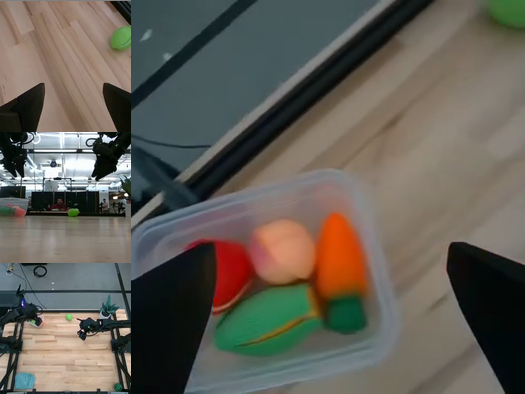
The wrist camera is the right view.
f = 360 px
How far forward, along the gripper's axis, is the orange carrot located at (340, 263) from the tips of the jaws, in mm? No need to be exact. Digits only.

137

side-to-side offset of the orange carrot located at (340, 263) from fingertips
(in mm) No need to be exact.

right 18

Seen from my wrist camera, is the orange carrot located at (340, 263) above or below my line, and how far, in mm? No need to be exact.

down 79

